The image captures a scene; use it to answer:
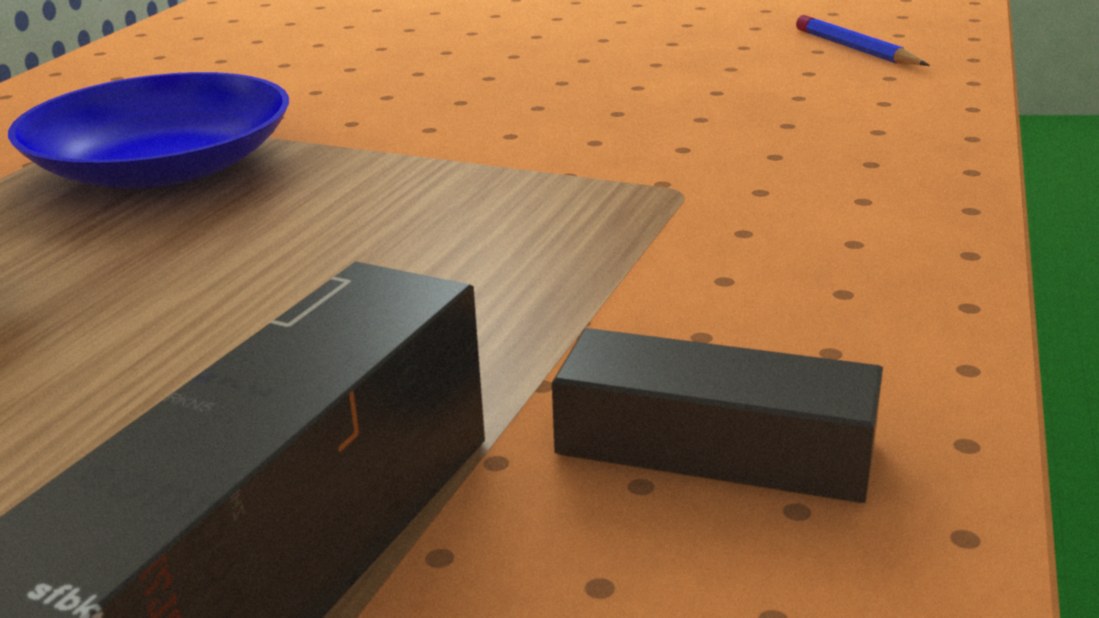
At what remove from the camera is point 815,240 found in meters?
0.445

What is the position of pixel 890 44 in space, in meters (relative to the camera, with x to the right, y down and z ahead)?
(0.183, -0.142, 0.635)

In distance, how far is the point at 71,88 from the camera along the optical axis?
646 millimetres

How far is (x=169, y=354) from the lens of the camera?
1.264 ft

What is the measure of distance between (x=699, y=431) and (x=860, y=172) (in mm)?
232

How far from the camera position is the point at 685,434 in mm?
311

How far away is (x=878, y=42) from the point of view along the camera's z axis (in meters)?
0.638

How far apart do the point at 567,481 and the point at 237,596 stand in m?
0.103

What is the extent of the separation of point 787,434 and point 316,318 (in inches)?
4.83

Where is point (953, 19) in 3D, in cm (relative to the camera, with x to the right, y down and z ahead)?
(24.0, -17.2, 70.4)

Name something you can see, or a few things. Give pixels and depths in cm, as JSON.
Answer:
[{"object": "block", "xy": [719, 412], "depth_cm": 30.5}]

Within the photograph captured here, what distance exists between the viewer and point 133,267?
44.4cm

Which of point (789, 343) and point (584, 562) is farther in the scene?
point (789, 343)

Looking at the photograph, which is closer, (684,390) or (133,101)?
(684,390)

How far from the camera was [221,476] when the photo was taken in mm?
239

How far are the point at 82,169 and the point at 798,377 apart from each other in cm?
31.2

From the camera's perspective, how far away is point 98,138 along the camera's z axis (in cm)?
55.2
